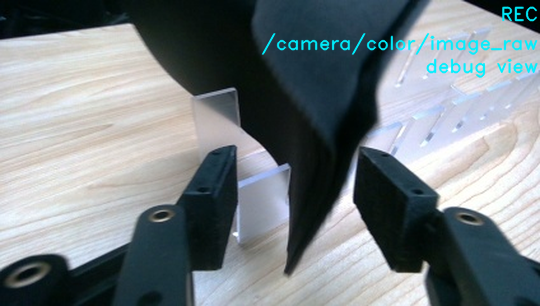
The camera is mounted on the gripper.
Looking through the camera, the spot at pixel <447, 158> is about 10.8 inches away.
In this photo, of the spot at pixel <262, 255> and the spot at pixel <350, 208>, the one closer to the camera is the spot at pixel <262, 255>.
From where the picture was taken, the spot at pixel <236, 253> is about 7.5 inches away.
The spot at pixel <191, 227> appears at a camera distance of 3.0 inches.
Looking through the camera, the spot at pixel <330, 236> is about 8.4 inches away.
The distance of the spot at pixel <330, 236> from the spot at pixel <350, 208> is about 1.3 inches.
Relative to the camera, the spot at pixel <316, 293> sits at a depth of 7.2 inches.
